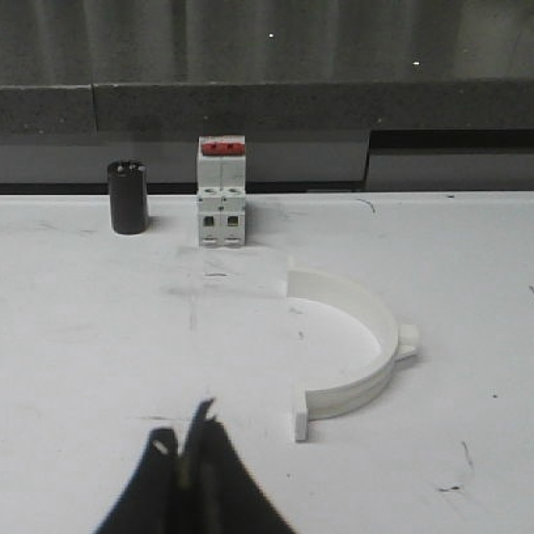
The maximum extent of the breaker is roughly 3.1 inches.
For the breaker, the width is 1.4 inches.
